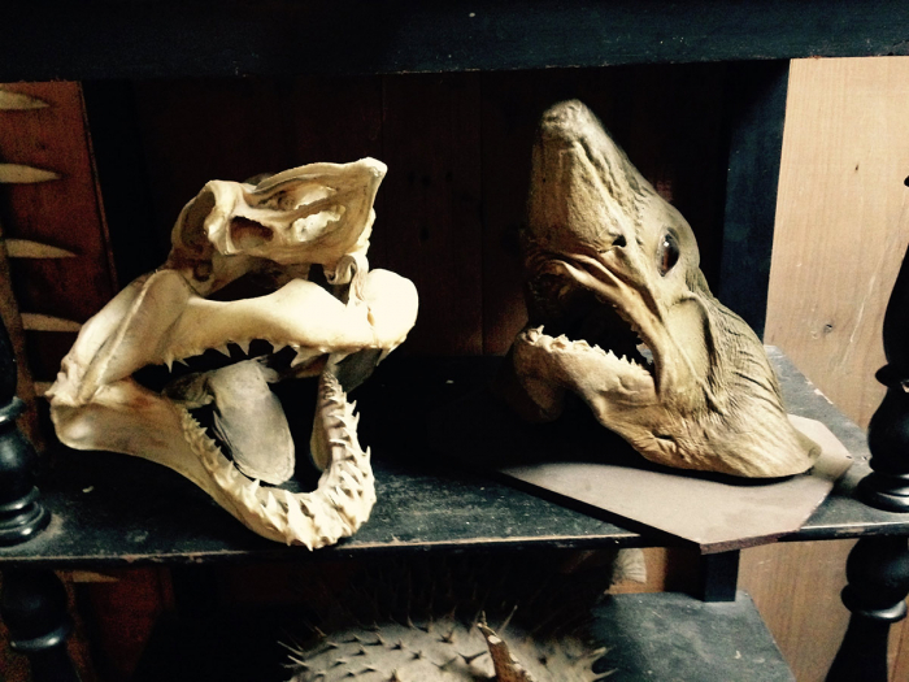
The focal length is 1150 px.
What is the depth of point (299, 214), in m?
0.857
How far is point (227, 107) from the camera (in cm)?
113.2
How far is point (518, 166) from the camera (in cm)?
115.8
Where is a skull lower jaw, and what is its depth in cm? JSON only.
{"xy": [217, 473], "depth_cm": 89.9}
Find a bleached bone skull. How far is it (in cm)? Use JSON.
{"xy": [239, 389], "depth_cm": 96.0}
